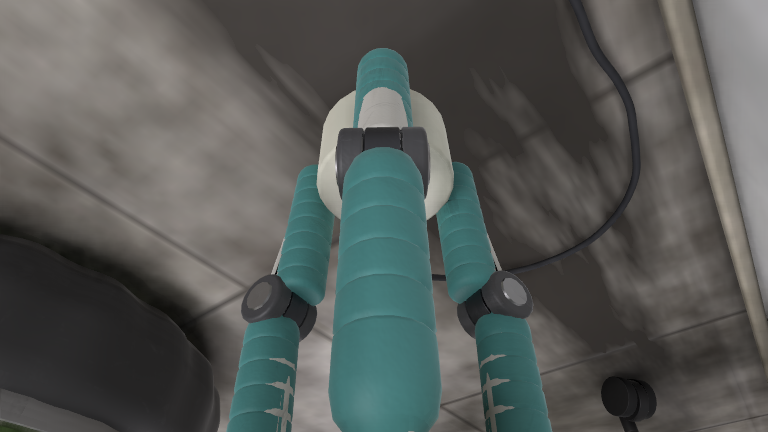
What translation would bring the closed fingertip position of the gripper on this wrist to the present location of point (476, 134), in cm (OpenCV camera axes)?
(7.3, -5.1, 21.5)

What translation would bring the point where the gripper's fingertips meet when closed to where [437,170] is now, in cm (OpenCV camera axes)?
(1.5, 0.1, -0.9)

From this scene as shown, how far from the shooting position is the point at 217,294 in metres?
0.49

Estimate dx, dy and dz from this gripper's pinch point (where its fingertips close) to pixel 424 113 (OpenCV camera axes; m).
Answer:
(0.011, -0.015, -0.008)

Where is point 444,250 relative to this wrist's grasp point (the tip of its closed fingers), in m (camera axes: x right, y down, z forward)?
(0.017, 0.024, -0.007)

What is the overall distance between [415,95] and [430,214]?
36 mm

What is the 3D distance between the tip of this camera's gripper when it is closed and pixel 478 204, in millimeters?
31

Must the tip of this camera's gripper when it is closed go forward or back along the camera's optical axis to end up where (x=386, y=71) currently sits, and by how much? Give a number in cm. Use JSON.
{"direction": "back", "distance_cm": 2.6}

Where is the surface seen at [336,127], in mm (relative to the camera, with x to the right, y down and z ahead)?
(-13, -25, 123)

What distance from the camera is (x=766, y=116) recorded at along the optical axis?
25.8 cm

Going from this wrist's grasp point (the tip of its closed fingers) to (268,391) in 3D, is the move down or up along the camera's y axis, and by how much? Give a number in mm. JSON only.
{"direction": "down", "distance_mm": 53}

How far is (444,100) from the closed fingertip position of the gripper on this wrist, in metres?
0.21

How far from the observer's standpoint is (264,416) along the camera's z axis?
93mm

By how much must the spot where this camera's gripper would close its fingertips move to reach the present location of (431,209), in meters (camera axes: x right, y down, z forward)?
(0.014, 0.012, 0.002)

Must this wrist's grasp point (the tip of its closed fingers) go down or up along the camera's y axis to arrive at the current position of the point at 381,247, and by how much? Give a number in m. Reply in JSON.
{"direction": "down", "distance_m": 0.018}

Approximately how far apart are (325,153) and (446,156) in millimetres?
33

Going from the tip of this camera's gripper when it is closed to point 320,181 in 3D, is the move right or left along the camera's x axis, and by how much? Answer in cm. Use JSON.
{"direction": "left", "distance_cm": 1.8}

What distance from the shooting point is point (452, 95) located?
323mm

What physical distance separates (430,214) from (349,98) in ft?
0.14

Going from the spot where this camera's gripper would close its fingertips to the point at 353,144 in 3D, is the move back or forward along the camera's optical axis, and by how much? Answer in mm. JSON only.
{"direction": "back", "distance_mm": 56}
